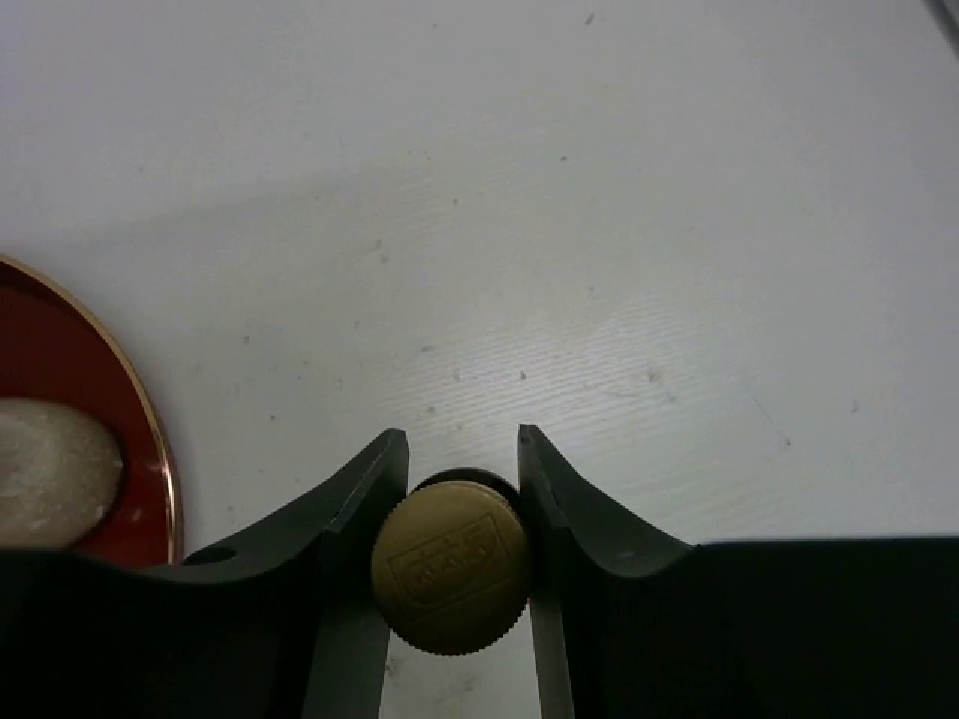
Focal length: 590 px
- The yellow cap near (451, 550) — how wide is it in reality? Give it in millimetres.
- Close to 26 mm.
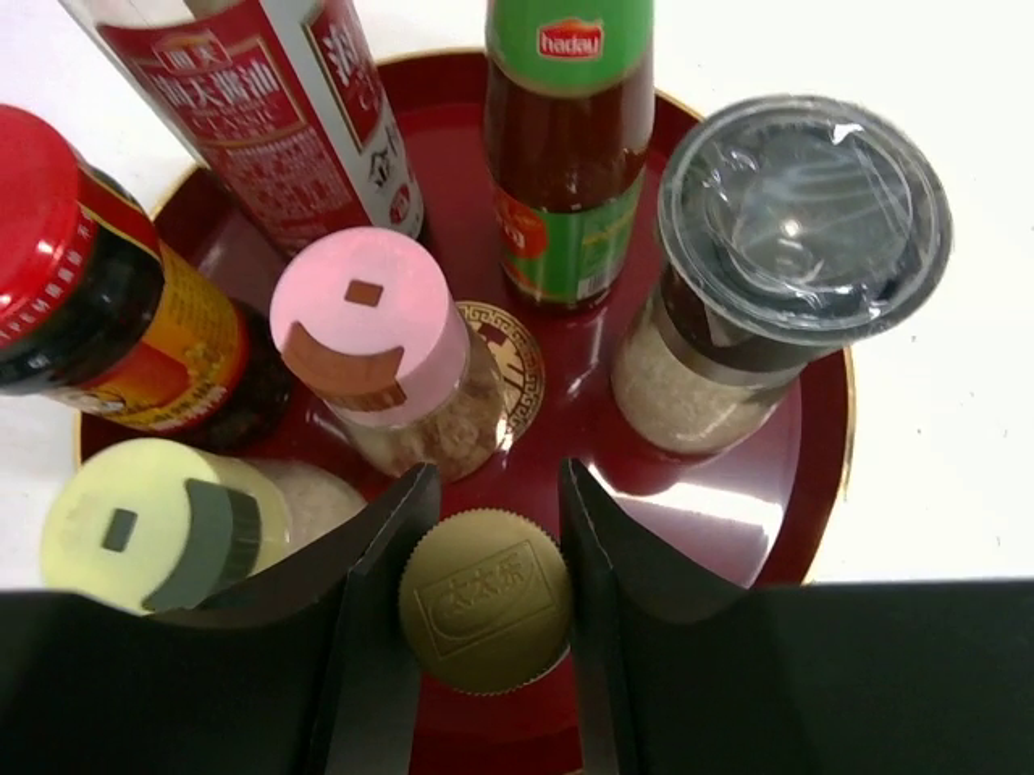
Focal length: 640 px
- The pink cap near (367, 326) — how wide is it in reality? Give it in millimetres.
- Close to 44 mm.
